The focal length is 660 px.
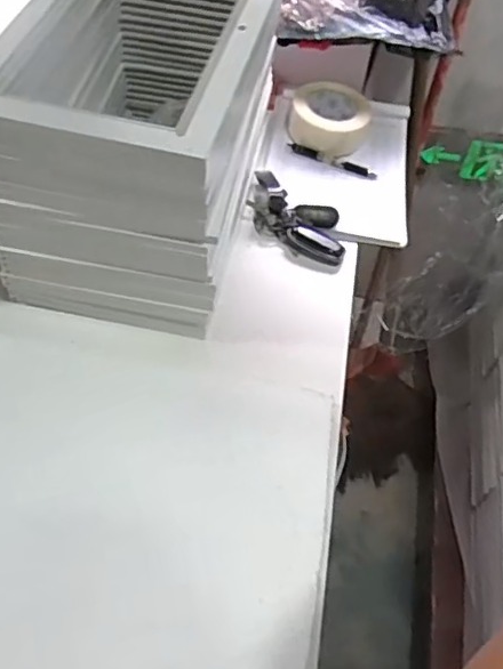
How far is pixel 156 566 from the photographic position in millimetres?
706

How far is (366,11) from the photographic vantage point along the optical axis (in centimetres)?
103.5

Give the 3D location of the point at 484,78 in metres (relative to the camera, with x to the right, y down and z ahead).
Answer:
(0.467, -0.516, 1.328)

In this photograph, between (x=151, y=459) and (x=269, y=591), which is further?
(x=151, y=459)

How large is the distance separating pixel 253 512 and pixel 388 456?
104.4 cm

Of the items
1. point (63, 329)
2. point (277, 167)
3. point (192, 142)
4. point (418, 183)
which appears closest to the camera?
point (192, 142)

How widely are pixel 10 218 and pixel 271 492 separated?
0.41 m

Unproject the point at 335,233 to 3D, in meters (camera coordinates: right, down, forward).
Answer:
(0.121, -0.146, 0.959)

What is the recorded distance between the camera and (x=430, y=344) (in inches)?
66.70

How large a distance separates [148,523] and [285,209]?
18.83 inches

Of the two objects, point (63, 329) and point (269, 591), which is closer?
point (269, 591)

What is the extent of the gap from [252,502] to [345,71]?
30.94 inches

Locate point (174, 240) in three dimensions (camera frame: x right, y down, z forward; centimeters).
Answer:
(-8.2, -10.0, 69.7)

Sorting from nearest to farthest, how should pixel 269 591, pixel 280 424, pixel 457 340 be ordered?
1. pixel 269 591
2. pixel 280 424
3. pixel 457 340

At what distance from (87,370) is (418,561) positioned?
107.5cm

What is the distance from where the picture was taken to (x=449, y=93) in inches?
55.09

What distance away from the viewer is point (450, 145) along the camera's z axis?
1.45 metres

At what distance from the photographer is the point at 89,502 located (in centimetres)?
74.2

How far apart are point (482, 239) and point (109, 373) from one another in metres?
0.86

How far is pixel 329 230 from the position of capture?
0.96 m

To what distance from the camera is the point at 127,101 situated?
1.04 metres

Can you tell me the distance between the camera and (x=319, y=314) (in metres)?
0.91
